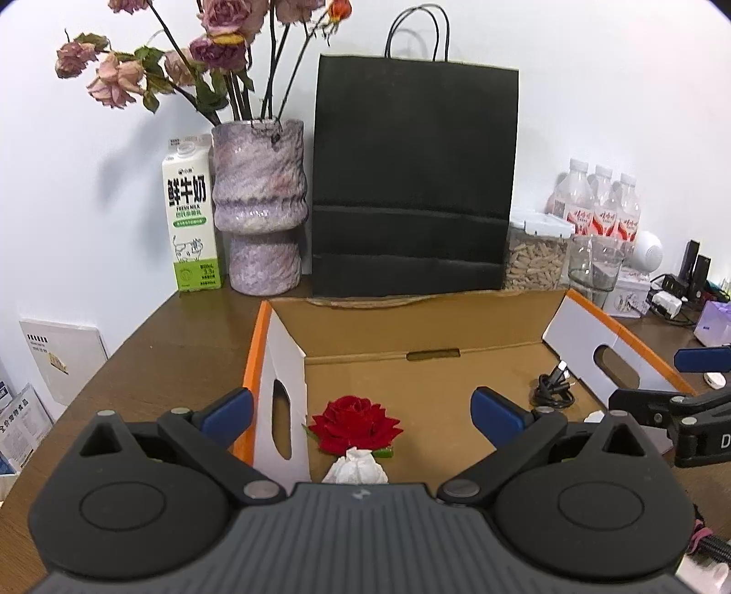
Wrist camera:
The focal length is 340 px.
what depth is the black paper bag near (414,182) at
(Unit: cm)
39.8 cm.
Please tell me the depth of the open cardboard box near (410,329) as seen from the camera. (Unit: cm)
33.3 cm.
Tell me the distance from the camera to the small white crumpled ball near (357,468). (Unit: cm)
19.3 cm.
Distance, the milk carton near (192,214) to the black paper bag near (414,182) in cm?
30.7 cm.
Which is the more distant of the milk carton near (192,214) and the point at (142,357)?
The milk carton near (192,214).
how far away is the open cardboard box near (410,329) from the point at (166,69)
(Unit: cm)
47.2 cm.
